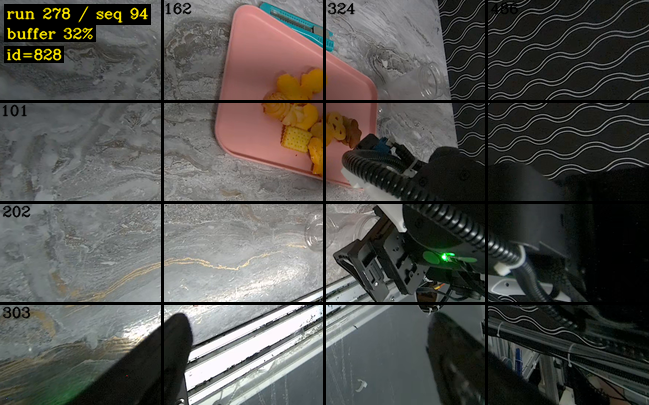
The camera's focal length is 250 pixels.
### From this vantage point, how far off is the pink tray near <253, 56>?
Roughly 35.7 cm

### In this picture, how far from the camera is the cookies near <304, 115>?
Roughly 38.3 cm

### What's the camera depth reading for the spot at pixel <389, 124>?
Roughly 55.1 cm

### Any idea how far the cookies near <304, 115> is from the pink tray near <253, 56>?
Roughly 10.8 cm

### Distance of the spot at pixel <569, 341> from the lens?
Roughly 63.0 cm

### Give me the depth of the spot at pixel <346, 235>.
Roughly 45.7 cm

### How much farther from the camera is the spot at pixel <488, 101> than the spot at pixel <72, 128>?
Roughly 47.8 cm

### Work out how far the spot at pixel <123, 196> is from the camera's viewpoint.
Roughly 26.1 cm

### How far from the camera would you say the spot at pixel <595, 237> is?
Roughly 14.1 cm

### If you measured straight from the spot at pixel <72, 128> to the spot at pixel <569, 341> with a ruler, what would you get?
Roughly 99.3 cm

